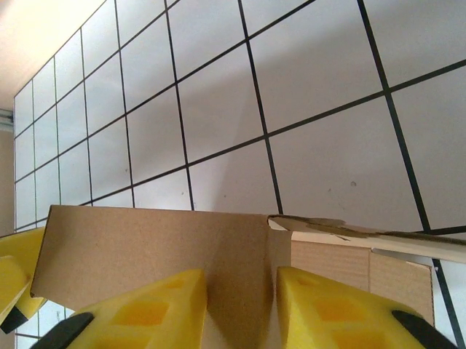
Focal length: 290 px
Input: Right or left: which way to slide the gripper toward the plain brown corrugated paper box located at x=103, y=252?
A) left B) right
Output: A
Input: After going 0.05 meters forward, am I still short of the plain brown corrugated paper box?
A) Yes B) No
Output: B
